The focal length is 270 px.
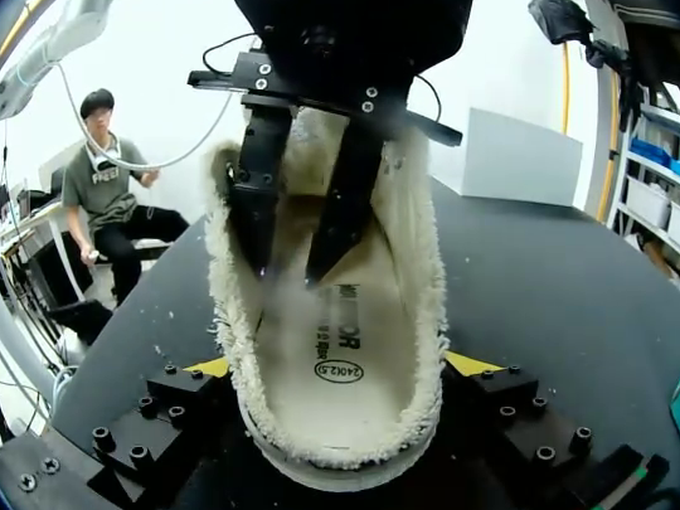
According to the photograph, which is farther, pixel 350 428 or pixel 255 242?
pixel 255 242

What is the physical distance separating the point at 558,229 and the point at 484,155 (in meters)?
0.159

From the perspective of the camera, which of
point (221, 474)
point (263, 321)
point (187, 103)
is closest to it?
point (221, 474)

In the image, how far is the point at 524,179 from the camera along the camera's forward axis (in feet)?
1.191

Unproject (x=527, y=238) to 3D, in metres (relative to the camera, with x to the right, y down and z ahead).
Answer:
(0.212, -0.020, 0.248)

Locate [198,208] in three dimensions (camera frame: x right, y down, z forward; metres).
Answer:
(-0.972, -0.324, 1.629)

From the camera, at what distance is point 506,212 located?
321mm

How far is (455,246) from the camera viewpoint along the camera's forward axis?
232mm

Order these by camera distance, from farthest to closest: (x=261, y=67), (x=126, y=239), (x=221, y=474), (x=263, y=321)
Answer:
1. (x=126, y=239)
2. (x=263, y=321)
3. (x=261, y=67)
4. (x=221, y=474)

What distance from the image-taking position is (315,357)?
0.332 ft

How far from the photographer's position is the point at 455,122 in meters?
0.361

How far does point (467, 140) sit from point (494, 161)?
0.198 feet

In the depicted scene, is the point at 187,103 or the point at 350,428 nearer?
the point at 350,428

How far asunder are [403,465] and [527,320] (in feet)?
0.438

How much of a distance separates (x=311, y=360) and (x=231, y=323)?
38 mm

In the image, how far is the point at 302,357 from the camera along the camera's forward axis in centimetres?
10.1

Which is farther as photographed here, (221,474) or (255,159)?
(255,159)

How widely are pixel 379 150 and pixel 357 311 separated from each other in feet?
0.247

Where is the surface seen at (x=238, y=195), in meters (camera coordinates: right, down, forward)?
(-0.047, -0.027, 0.115)

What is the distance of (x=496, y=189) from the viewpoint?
373 millimetres

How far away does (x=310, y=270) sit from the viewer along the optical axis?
0.138m

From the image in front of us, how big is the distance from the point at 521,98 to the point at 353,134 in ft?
6.564

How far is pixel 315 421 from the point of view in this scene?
73mm
